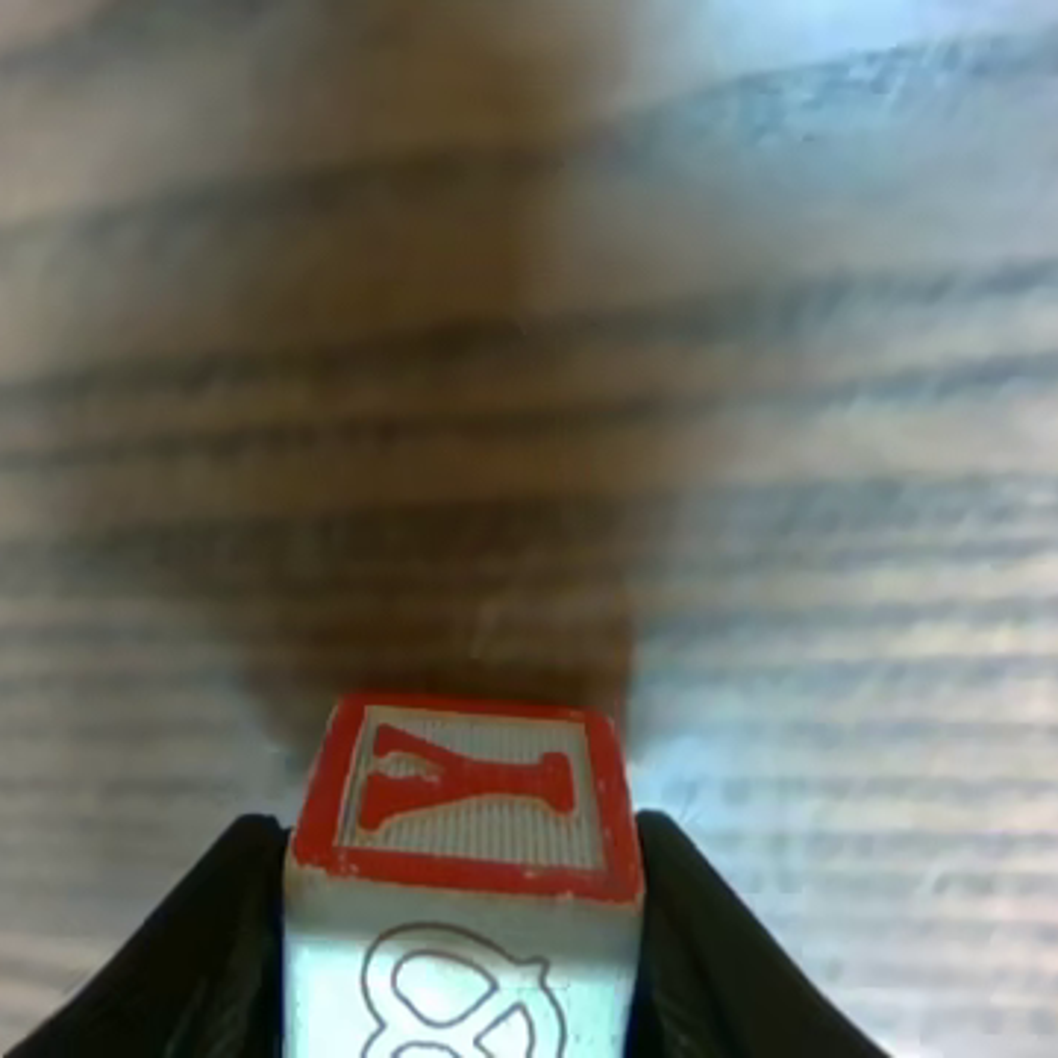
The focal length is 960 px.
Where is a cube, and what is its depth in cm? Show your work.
Position in the image: (462, 868)
Opposite edges: (286, 875), (642, 875)
Size in the image = 642 - 286 = 356 px
Actual size ≈ 2.9 cm
Depth = focal length · actual size / size in the image = 960 · 2.9 / 356 = 7.8 cm
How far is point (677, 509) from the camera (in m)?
0.10
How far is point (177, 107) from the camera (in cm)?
8.5
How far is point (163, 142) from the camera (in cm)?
8.6
